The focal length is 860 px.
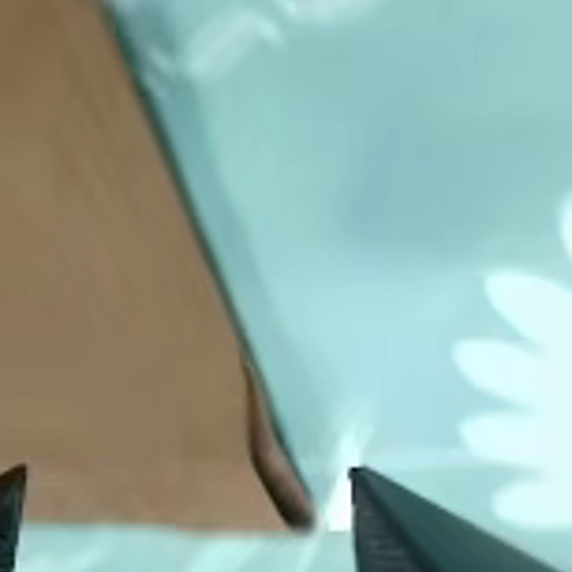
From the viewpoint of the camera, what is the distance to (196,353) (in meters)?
0.250

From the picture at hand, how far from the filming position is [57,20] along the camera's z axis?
217 millimetres

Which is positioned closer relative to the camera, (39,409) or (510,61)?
(510,61)

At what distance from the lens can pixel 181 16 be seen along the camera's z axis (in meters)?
0.204

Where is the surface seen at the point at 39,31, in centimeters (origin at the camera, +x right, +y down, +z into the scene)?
(-6.5, -6.7, 22.2)

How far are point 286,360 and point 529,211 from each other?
0.079m

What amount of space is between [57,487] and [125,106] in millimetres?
160

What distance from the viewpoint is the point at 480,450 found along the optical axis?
222 mm

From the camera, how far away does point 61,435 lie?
0.974 ft

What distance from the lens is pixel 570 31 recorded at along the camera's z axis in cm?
17.0

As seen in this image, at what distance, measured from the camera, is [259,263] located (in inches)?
8.89

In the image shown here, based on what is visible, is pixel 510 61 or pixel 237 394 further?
pixel 237 394

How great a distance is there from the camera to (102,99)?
0.223 m

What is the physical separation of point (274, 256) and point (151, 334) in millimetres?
54

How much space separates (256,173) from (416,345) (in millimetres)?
58

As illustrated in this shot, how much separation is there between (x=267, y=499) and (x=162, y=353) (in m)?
0.057

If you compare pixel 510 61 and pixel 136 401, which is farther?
pixel 136 401

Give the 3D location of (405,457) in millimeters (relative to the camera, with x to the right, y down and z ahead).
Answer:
(32, 46, 234)

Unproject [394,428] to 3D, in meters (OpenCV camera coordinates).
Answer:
(0.029, 0.038, 0.231)

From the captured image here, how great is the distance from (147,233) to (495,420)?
0.103 meters

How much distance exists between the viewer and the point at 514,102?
0.180m
